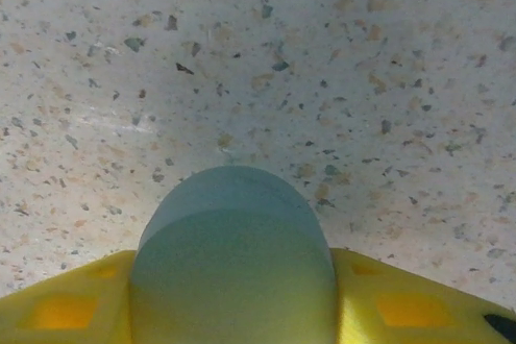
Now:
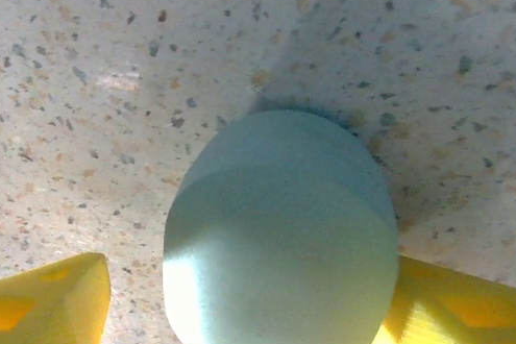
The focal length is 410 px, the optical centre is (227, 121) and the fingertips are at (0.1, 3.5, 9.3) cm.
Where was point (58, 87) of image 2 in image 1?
[53, 151]
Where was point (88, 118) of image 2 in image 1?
[79, 177]
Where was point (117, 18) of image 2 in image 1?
[104, 95]
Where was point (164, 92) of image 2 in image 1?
[145, 153]
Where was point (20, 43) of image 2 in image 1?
[18, 116]
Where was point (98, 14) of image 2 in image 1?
[87, 92]
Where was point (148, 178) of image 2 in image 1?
[134, 226]
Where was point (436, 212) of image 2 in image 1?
[377, 242]
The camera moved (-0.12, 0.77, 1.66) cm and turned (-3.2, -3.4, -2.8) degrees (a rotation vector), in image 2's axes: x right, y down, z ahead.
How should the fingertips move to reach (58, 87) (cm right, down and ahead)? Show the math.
In image 1: (53, 151)
Lens distortion: small
With the camera's turn undone = (53, 151) rotated by (3.2, 3.4, 2.8) degrees = (81, 120)
Disparity in y = 120 - 87 = 33 px
Pixels from centre = 120 - 121 = -1 px
Depth = (focal length · move down - pixels from centre · move ahead) / disparity = (410 · 0.77 - (-1) · 1.66) / 33 = (315.7 - (-1.66)) / 33 = 317.36 / 33 = 9.6 cm
Right of the camera = (x - centre x) · depth / focal length = (58 - 227) · 9.6 / 410 = -4.0 cm
Down from the camera = (y - centre y) · depth / focal length = (87 - 121) · 9.6 / 410 = -0.8 cm
From the fingertips = (right, down, depth) - fingertips = (-4.0, -0.8, 9.6) - (0.1, 3.5, 9.3) = (-4.1, -4.3, 0.3) cm
Between the fingers? no
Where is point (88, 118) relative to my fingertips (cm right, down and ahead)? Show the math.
In image 1: (79, 177)
Lens distortion: small
With the camera's turn undone = (79, 177) rotated by (3.2, 3.4, 2.8) degrees = (105, 146)
Disparity in y = 146 - 118 = 28 px
Pixels from centre = 146 - 121 = 25 px
Depth = (focal length · move down - pixels from centre · move ahead) / disparity = (410 · 0.77 - 25 · 1.66) / 28 = (315.7 - 41.5) / 28 = 274.2 / 28 = 9.8 cm
Right of the camera = (x - centre x) · depth / focal length = (88 - 227) · 9.8 / 410 = -3.3 cm
Down from the camera = (y - centre y) · depth / focal length = (118 - 121) · 9.8 / 410 = -0.1 cm
From the fingertips = (right, down, depth) - fingertips = (-3.3, -0.1, 9.8) - (0.1, 3.5, 9.3) = (-3.4, -3.6, 0.5) cm
Between the fingers? no
